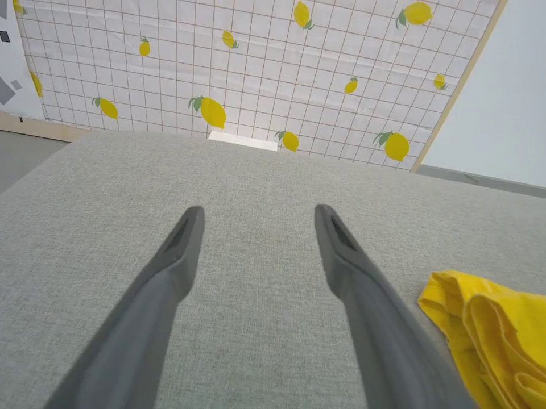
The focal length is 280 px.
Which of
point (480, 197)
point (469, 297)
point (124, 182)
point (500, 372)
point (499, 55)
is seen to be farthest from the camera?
point (499, 55)

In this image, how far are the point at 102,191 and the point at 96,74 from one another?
732 mm

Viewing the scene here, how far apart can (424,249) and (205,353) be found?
215mm

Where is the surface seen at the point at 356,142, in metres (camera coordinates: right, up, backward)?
(0.265, 0.198, -0.907)

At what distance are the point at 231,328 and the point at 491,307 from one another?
0.159m

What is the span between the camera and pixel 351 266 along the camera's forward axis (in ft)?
0.286

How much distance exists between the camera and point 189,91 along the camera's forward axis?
2.661 feet

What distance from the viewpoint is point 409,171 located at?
3.182ft

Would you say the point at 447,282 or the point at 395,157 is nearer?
the point at 447,282

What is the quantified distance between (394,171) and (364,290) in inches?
14.40

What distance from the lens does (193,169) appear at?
31.9 cm

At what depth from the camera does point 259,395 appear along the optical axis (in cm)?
15.7

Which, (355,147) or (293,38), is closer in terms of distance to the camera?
(293,38)

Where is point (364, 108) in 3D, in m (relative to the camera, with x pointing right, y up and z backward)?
(0.270, 0.285, -0.839)

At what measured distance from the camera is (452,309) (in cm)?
20.4

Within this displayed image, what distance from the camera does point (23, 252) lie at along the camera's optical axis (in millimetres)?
196

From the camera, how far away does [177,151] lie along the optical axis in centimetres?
34.9

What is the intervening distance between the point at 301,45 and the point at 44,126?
90.8 centimetres

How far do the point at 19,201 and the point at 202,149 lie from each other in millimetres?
205

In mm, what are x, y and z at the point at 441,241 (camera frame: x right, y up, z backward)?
(166, -36, -288)

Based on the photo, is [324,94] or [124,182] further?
[324,94]

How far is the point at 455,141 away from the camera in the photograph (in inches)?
42.90

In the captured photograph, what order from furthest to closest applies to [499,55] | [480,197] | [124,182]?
[499,55] → [480,197] → [124,182]
